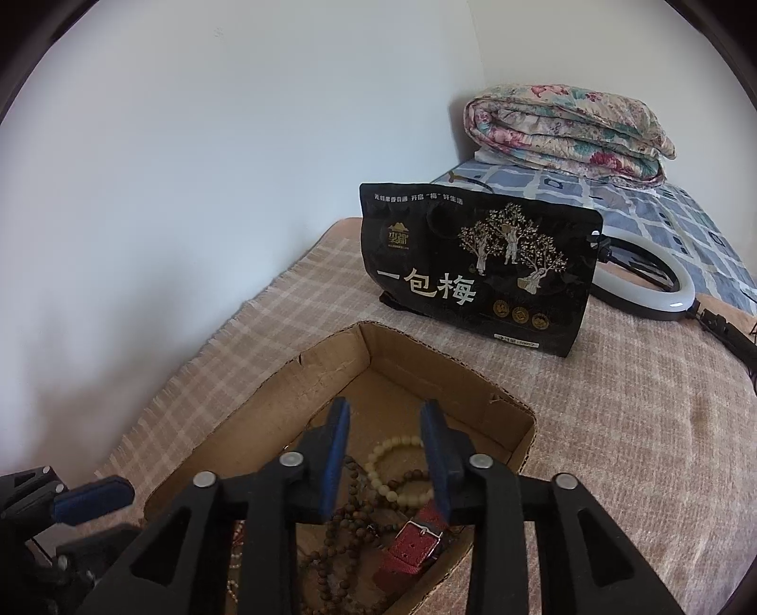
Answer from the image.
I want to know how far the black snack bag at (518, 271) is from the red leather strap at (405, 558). 229 mm.
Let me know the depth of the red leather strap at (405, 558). 113 mm.
